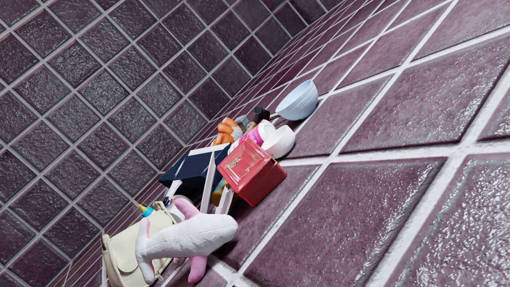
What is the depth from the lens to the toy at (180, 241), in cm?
84.9
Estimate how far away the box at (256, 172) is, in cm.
92.5
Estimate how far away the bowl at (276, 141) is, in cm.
103.2
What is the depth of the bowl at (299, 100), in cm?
116.6
